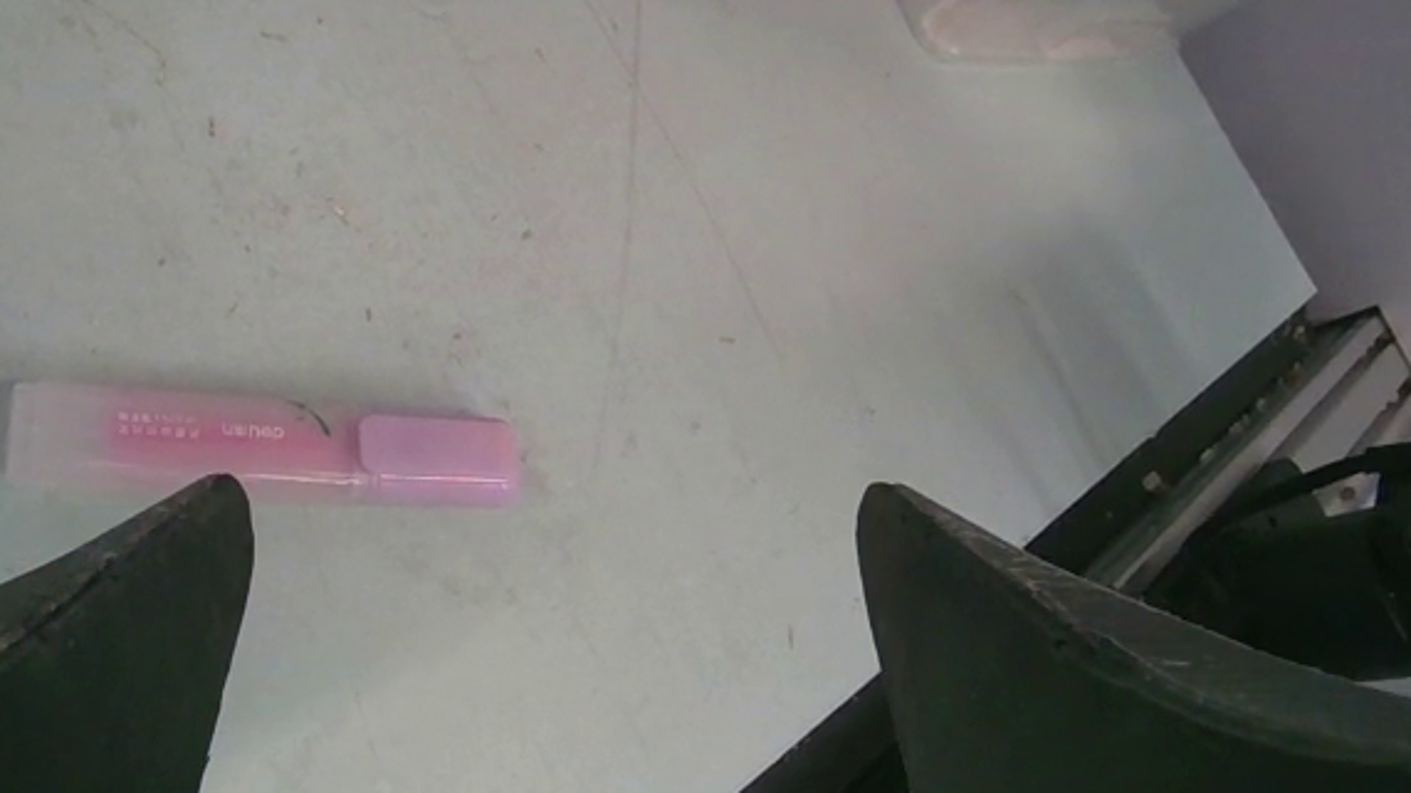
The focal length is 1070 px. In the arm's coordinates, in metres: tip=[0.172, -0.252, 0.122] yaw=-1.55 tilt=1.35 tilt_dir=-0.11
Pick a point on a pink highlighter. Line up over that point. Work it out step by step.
Pink highlighter: pixel (112, 440)
Going straight down, the gripper lands at: (286, 648)
Gap right in the image ≈ -0.046 m
Gap up in the image ≈ 0.037 m
Image right, in the arm's axes = (cos(yaw), sin(yaw)) = (cos(-1.55), sin(-1.55)) = (0.021, -1.000)
Image up, in the arm's axes = (-sin(yaw), cos(yaw)) = (1.000, 0.021)
Move = gap right * image right + gap up * image up = -0.046 * (0.021, -1.000) + 0.037 * (1.000, 0.021) = (0.036, 0.047) m
Target = tip + move = (0.172, -0.252) + (0.036, 0.047) = (0.208, -0.205) m
Distance to move = sqrt(0.036^2 + 0.047^2) = 0.059 m
Lined up to begin with (within 0.02 m)? 0.059 >= 0.02, so no
